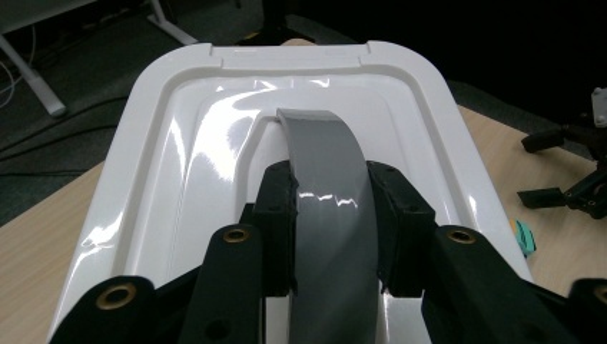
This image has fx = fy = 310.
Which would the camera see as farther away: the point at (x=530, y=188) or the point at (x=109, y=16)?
The point at (x=109, y=16) is further.
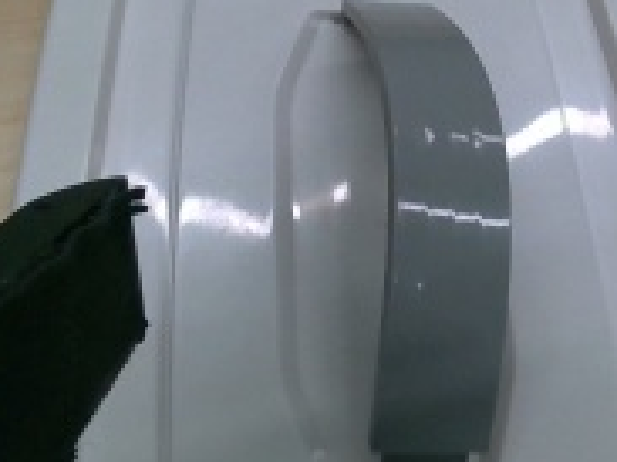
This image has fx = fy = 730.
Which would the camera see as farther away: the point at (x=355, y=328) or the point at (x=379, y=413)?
The point at (x=355, y=328) is further.
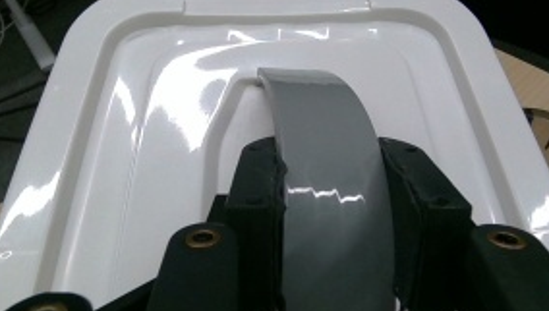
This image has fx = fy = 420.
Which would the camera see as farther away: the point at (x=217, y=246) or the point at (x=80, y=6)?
The point at (x=80, y=6) is further.
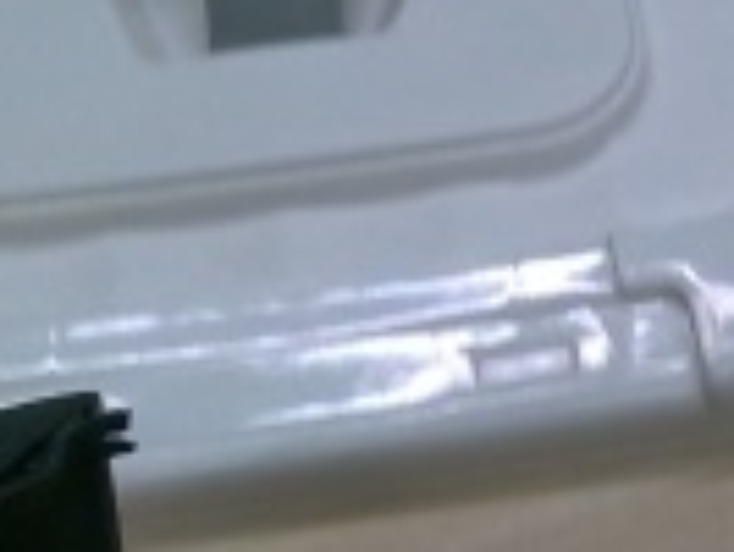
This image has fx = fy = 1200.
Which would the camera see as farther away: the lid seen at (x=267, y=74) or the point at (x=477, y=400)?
The lid seen at (x=267, y=74) is further.
